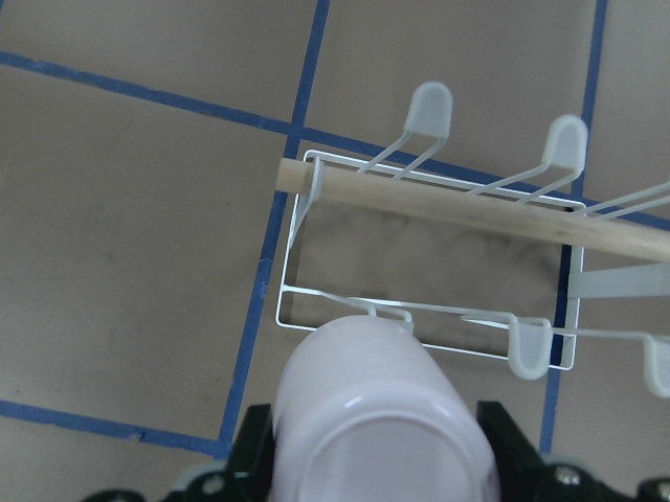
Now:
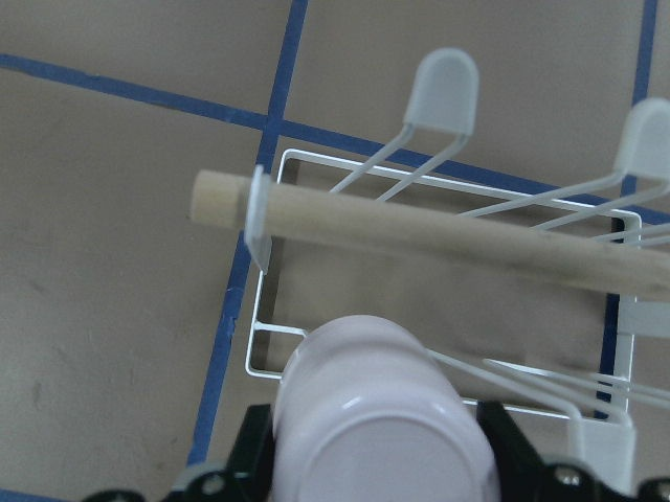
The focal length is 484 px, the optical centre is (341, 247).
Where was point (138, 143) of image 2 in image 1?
[189, 144]
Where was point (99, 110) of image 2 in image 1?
[158, 117]
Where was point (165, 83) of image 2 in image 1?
[210, 96]
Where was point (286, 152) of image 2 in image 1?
[307, 152]
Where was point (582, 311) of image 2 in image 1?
[540, 280]
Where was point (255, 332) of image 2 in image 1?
[283, 292]
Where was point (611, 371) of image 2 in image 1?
[563, 326]
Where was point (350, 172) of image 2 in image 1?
[357, 168]
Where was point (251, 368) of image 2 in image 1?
[280, 321]
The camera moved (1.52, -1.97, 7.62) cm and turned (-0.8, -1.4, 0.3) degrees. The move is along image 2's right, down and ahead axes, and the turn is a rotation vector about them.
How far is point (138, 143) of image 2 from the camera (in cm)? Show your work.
Same point in image 1: (189, 144)
Lens distortion: small
With the camera's turn undone = (189, 144) rotated by (0.8, 1.4, -0.3) degrees = (201, 138)
Disparity in x = 201 - 138 = 63 px
Pixels from centre = 201 - 341 = -140 px
Depth = (focal length * move right - pixels from centre * move ahead) / disparity = (484 * 1.52 - (-140) * 7.62) / 63 = (735.68 - (-1066.8)) / 63 = 1802.48 / 63 = 28.6 cm
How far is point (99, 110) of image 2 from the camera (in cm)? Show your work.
Same point in image 1: (158, 117)
Lens distortion: small
With the camera's turn undone = (158, 117) rotated by (0.8, 1.4, -0.3) degrees = (170, 112)
Disparity in x = 170 - 99 = 71 px
Pixels from centre = 170 - 341 = -171 px
Depth = (focal length * move right - pixels from centre * move ahead) / disparity = (484 * 1.52 - (-171) * 7.62) / 71 = (735.68 - (-1303.02)) / 71 = 2038.7 / 71 = 28.7 cm
